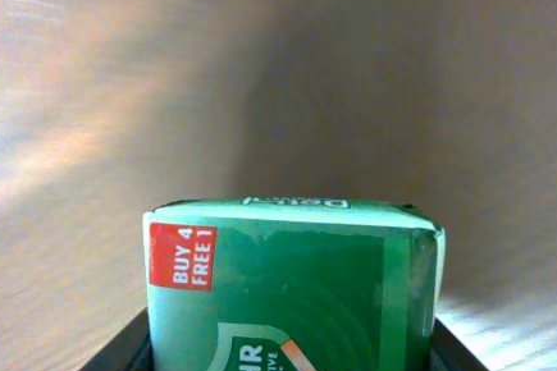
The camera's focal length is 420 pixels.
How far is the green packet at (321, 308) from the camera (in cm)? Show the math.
Actual span: about 4.9 cm
Endpoints: (149, 308), (434, 308)
Apparent span = 434 - 149 = 285 px
Depth = focal length * actual span / apparent span = 420 * 4.9 / 285 = 7.2 cm
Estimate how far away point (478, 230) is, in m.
0.110
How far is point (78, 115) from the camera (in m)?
0.140
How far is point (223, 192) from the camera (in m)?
0.129
